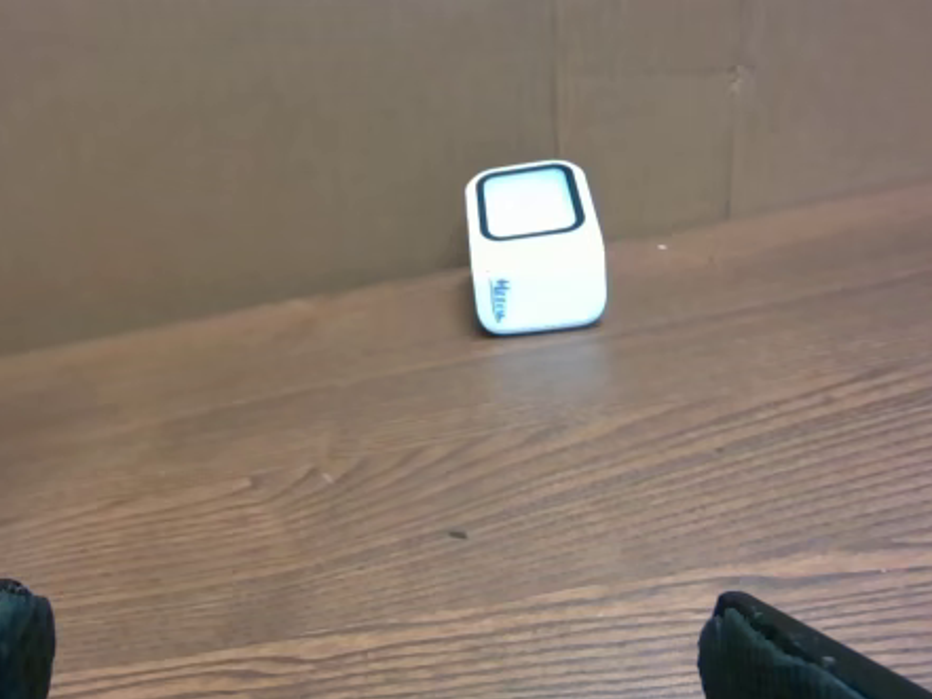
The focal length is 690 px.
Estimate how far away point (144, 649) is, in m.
0.318
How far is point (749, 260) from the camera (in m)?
0.533
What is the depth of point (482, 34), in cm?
53.7
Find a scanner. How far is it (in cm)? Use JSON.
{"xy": [537, 252], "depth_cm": 47.0}
